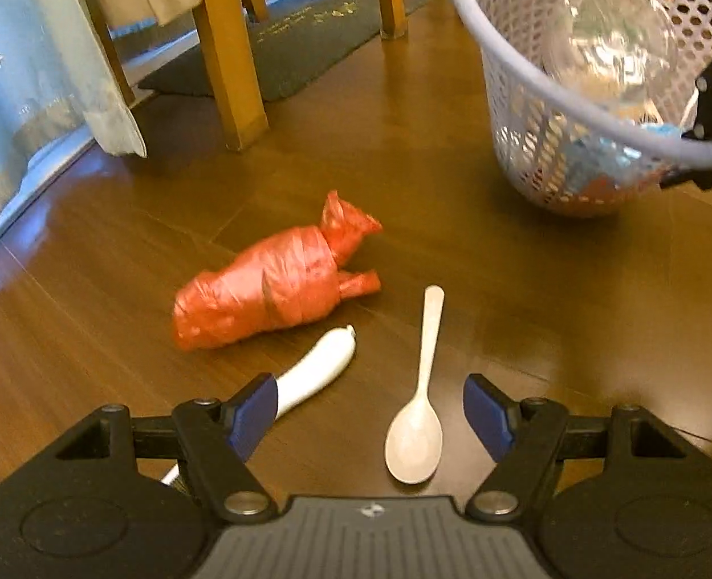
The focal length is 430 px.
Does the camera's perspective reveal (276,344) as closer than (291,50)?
Yes

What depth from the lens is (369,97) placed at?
53.2cm

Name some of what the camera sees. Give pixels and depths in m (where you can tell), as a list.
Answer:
- lavender mesh basket (497,30)
- pale spoon (420,407): 0.268 m
- dark mat (297,41): 0.694 m
- clear plastic bottle (611,47)

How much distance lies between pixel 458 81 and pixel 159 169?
419mm

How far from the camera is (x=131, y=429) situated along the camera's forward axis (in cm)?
8.2

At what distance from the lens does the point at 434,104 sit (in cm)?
50.5

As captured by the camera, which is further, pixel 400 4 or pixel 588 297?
pixel 400 4

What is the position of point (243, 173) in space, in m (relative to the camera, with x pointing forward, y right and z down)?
(0.458, -0.127, -0.129)

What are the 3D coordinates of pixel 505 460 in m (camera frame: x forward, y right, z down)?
(0.073, 0.028, 0.032)

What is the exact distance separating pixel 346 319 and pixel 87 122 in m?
0.388

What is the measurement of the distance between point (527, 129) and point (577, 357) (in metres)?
0.165

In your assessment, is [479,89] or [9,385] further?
[479,89]

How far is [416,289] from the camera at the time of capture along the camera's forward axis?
33.2cm

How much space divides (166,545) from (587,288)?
1.117 feet

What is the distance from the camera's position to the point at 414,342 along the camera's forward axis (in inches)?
11.96

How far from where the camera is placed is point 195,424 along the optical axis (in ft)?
0.291

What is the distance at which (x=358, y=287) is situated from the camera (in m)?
0.307

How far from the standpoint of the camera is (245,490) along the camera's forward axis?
6.6 centimetres
